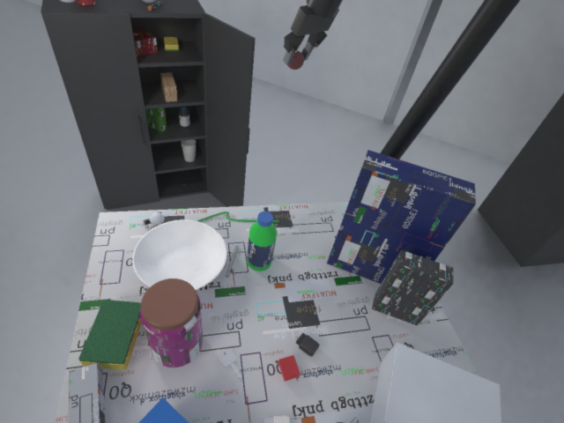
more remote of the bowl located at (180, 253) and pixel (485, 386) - the bowl located at (180, 253)
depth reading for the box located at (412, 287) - 26.1 inches
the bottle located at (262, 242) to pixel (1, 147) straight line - 89.0 inches
